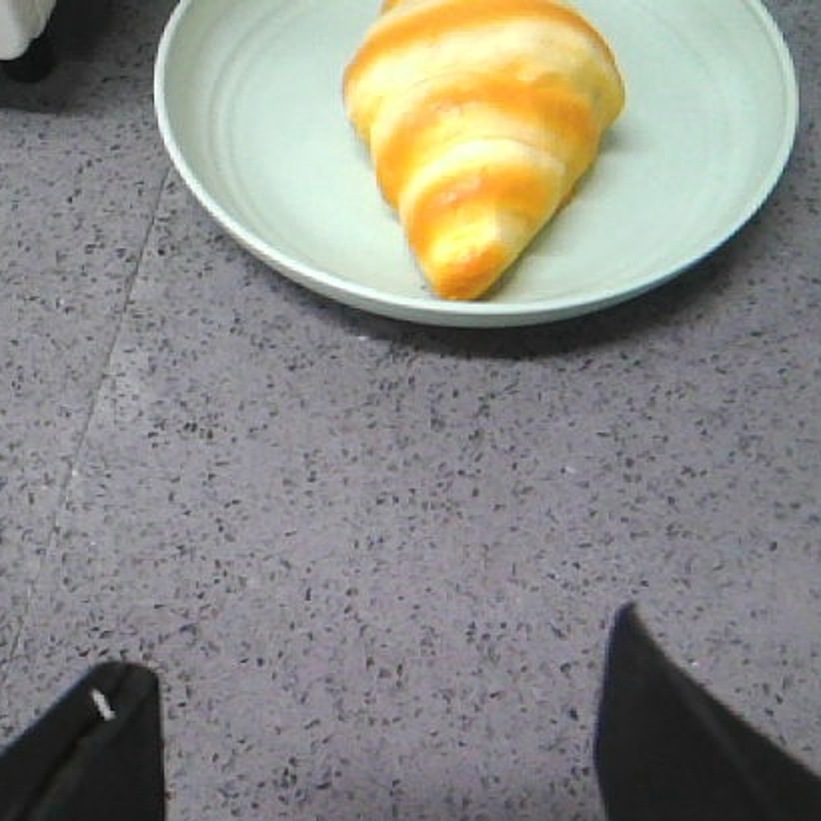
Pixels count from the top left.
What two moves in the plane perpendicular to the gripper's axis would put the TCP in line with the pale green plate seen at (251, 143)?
Left 3.8 cm, up 5.4 cm.
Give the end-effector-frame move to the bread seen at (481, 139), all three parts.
Right 3.1 cm, up 5.7 cm, forward 19.0 cm.
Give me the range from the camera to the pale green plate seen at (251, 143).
Roughly 32.3 cm.
